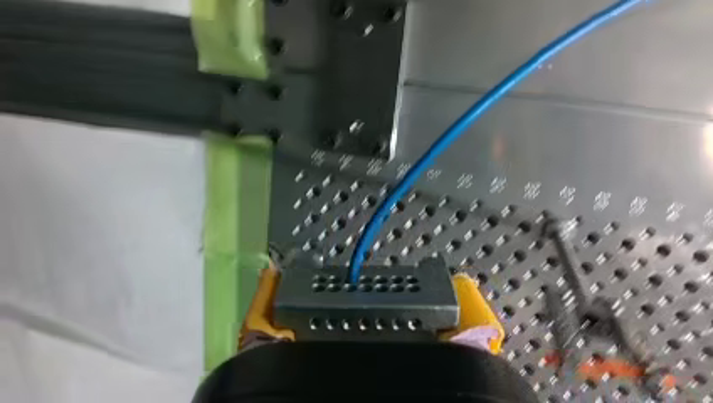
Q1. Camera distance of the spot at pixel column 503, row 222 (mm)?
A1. 322 mm

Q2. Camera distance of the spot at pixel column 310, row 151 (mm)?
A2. 343 mm

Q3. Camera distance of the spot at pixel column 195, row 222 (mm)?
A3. 382 mm

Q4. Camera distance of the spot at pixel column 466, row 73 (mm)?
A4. 305 mm

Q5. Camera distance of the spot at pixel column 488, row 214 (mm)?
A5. 323 mm

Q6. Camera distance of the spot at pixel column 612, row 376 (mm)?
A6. 333 mm

